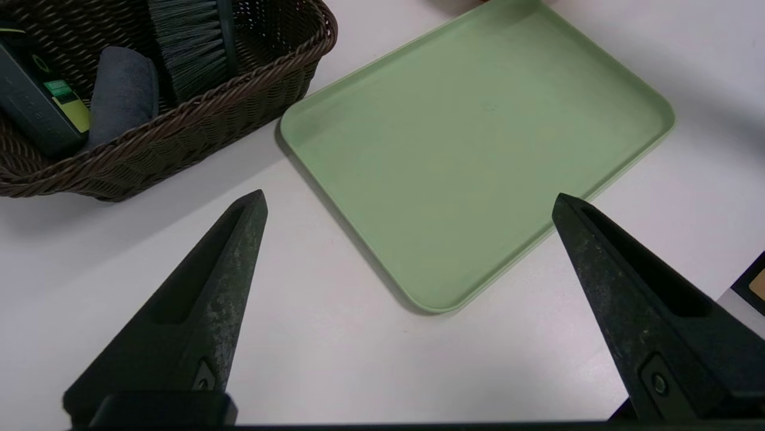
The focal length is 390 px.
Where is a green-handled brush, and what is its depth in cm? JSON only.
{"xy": [192, 21], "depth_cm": 35.1}
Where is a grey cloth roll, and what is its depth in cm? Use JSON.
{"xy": [126, 91], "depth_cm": 35.3}
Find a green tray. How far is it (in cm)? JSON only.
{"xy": [498, 117], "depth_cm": 42.8}
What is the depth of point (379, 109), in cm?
42.8
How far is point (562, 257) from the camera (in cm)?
36.4
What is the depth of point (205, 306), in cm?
7.7
